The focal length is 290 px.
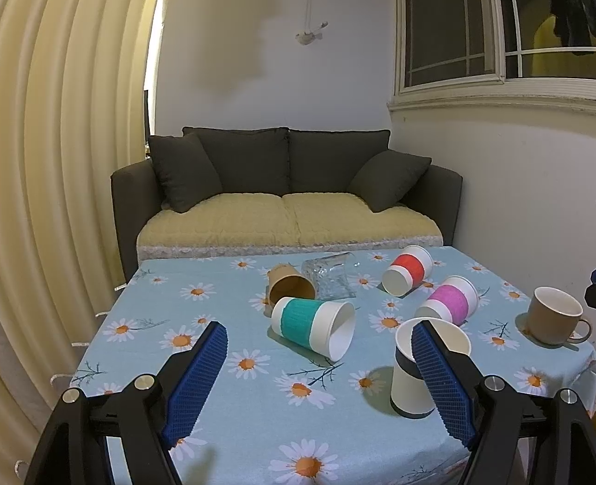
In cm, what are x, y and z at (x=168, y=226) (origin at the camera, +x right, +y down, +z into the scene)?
(-44.6, -5.6, 90.9)

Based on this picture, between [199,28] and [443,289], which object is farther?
[199,28]

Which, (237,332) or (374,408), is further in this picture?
(237,332)

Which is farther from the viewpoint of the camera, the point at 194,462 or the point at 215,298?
the point at 215,298

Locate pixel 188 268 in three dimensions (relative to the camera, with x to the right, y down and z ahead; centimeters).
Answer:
(-22.9, 5.3, 56.6)

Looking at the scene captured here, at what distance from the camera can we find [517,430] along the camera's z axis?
0.145 ft

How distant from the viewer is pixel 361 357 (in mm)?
336

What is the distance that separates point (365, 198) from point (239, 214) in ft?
1.782

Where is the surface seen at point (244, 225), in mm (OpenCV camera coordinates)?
(-185, -59, 970)

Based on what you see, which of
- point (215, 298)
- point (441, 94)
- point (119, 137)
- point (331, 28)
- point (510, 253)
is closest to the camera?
point (215, 298)

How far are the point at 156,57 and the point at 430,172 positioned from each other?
160.4 centimetres

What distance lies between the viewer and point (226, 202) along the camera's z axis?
1131 mm

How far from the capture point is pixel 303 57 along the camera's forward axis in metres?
1.368

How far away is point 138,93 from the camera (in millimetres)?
1295

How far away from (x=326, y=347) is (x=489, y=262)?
0.876m

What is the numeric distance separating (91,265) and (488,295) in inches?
51.66

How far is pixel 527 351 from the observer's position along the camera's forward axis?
0.301 m

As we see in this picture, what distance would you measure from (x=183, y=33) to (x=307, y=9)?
0.723 metres

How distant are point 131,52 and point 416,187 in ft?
5.307

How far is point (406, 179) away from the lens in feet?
3.650

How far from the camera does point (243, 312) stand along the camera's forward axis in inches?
16.95

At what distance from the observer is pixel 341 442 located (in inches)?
8.61

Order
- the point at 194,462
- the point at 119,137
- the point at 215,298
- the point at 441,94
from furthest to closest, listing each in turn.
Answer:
the point at 119,137
the point at 441,94
the point at 215,298
the point at 194,462
